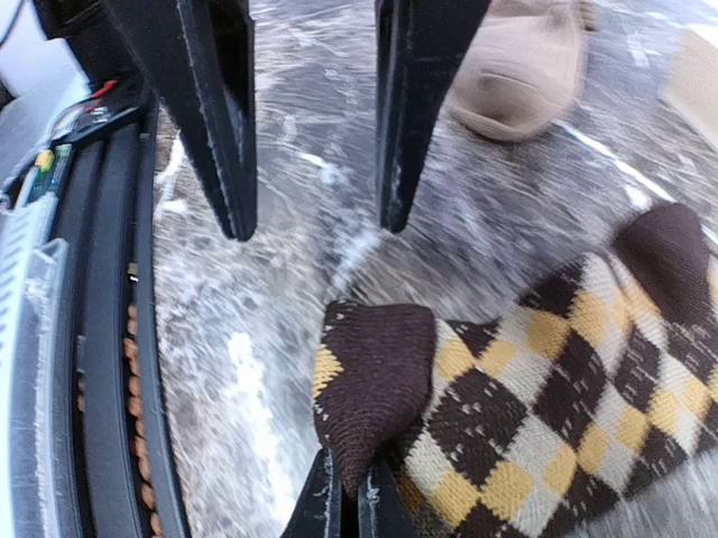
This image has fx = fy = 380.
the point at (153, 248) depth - 15.5 cm
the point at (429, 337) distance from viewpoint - 10.6 cm
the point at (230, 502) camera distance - 9.7 cm
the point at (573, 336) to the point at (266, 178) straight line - 13.6 cm
